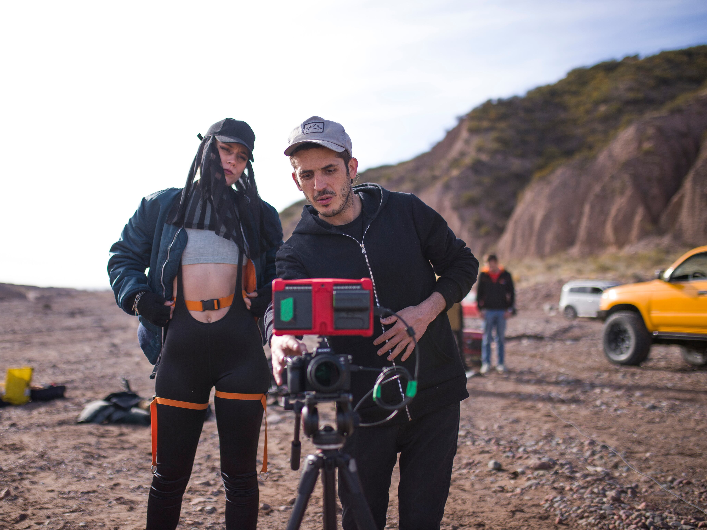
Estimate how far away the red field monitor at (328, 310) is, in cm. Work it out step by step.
Endpoints: (272, 306), (372, 306)
Real span: about 30.5 cm
Apparent span = 372 - 272 = 100 px
Focal length: about 510 px
Distance from the camera = focal length * real span / apparent span = 510 * 30.5 / 100 = 155.6 cm
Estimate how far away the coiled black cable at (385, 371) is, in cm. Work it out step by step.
Endpoints: (388, 309), (361, 427)
Real span: about 38.8 cm
Apparent span = sqrt((388 - 361)^2 + (427 - 309)^2) = 121 px
Distance from the camera = focal length * real span / apparent span = 510 * 38.8 / 121 = 163.5 cm
